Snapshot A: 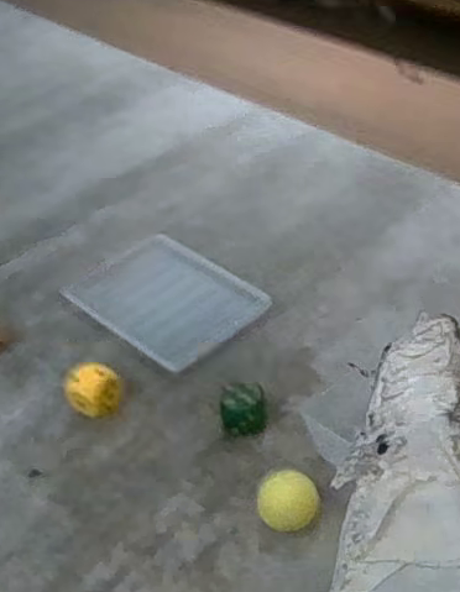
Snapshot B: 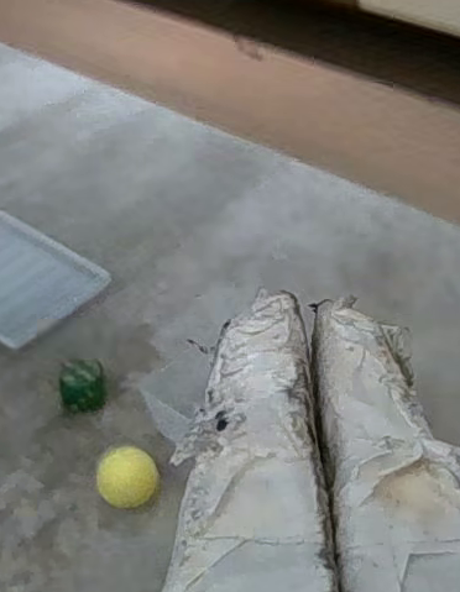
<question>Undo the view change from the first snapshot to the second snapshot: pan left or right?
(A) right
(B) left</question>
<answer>B</answer>
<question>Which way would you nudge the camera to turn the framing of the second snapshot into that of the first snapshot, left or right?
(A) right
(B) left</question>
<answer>B</answer>
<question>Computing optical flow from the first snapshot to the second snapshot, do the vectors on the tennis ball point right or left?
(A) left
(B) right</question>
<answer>A</answer>
